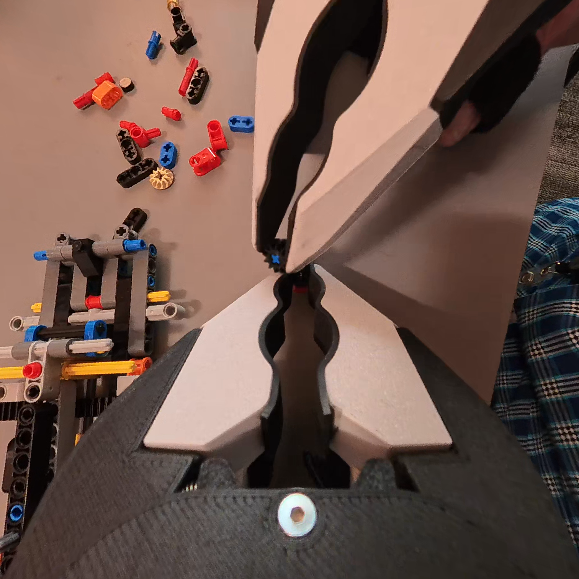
(1) please estimate depth for pixel (505, 108)
No need to be exact.
Solution: 11cm
(2) What depth would a depth sensor at the camera report for pixel (527, 197)? No need to be exact.
Solution: 15cm
(3) How far does pixel (234, 415) lie from the point of view of this shot? No need to be exact.
Solution: 7cm
(4) dist pixel (572, 466) to pixel (366, 409)? No need to be exact.
Solution: 13cm
(5) Along the viewing direction, how far away is pixel (306, 375)? No need to be exact.
Solution: 14cm
(6) Are the camera and pixel (40, 484) separated by more than 8cm? Return a boolean.
Solution: true
(7) Is pixel (366, 409) located more distant from the camera compared to pixel (572, 466)? Return a boolean.
Solution: false
(8) Quick check: how far is pixel (234, 415) from pixel (527, 197)? No need to be exact.
Solution: 18cm
